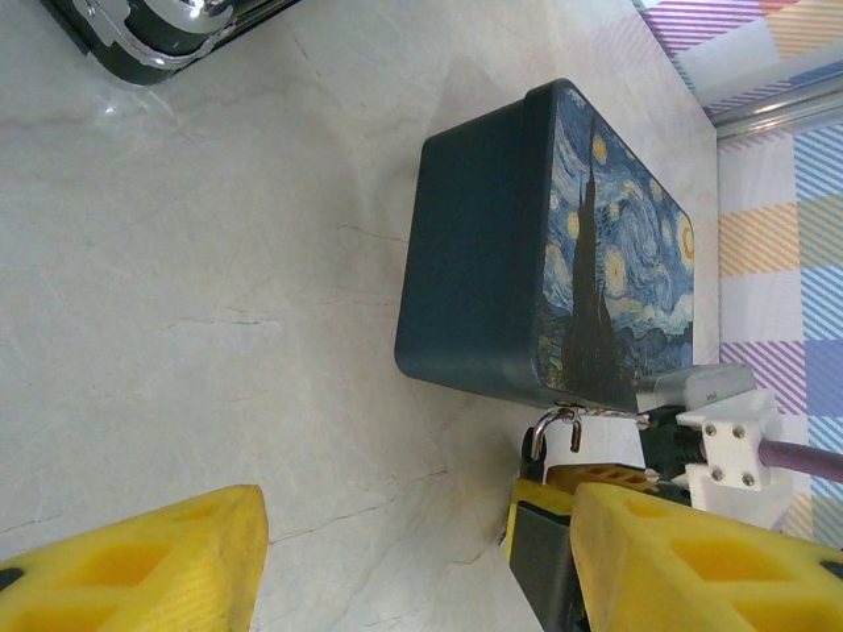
Question: How much up-down offset separates the starry-night tin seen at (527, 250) from the TCP's approach line in the tool frame, in m?
Answer: up 0.010 meters

Question: Is the starry-night tin positioned to the left or right of the gripper in this frame?
Answer: right

Question: Estimate how much forward motion is left before the fingertips draw even with the starry-night tin. Use m.
Answer: 0.117 meters

